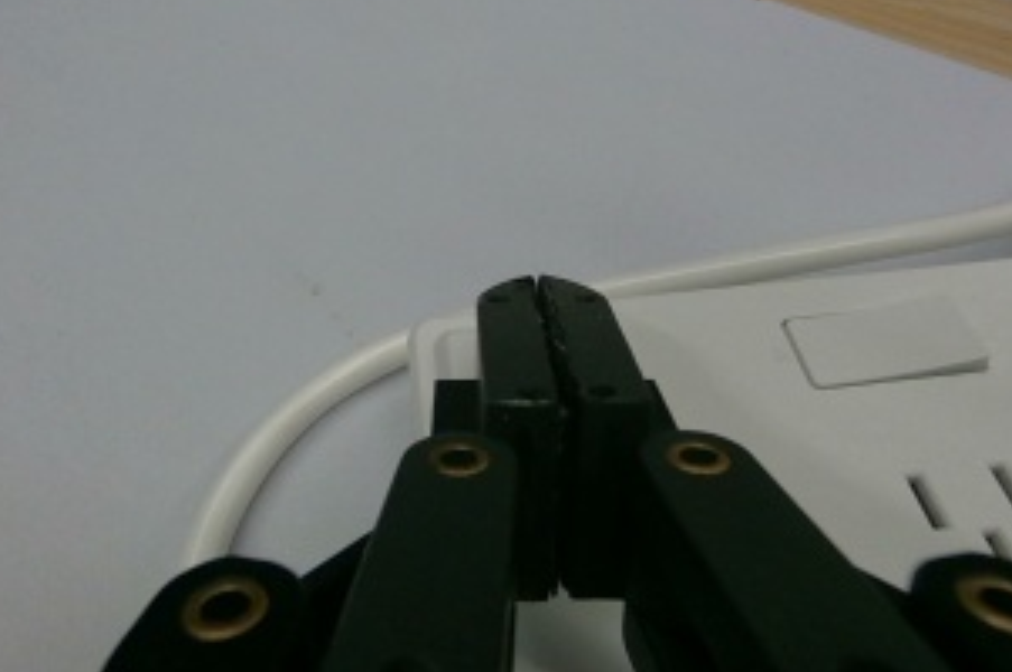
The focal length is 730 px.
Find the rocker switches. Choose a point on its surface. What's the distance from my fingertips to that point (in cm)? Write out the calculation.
Where the fingertips would meet: at (530, 351), depth ≈ 11.2 cm
Rocker switches: at (882, 347), depth ≈ 11.6 cm
Ahead = object depth - fingertip depth = 11.6 - 11.2 = 0.4 cm
Right of the fingertips ≈ 5.7 cm
Down from the fingertips ≈ 0.0 cm
Distance = sqrt(ahead^2 + right^2 + down^2) = sqrt(0.4^2 + 5.7^2 + 0.0^2) = 5.7 cm
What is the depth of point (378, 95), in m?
0.203
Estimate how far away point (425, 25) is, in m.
0.226
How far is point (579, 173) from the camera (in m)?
0.182
